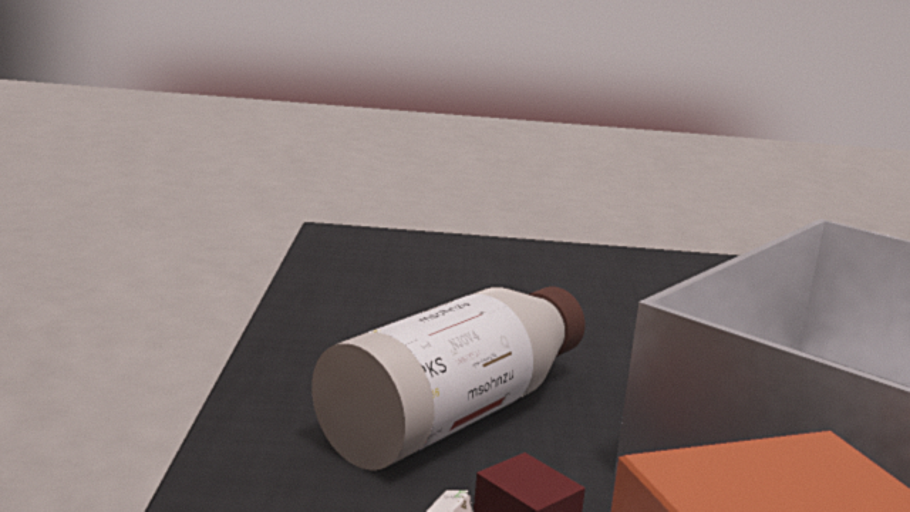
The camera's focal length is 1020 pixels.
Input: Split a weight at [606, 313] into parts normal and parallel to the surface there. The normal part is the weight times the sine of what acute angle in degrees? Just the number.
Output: 90
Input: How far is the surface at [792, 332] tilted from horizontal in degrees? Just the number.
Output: 90
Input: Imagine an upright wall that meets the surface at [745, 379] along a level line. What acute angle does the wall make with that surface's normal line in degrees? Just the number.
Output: 90
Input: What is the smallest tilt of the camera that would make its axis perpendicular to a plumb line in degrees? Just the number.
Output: 19
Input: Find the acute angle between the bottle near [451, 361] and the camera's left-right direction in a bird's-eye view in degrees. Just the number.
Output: 50
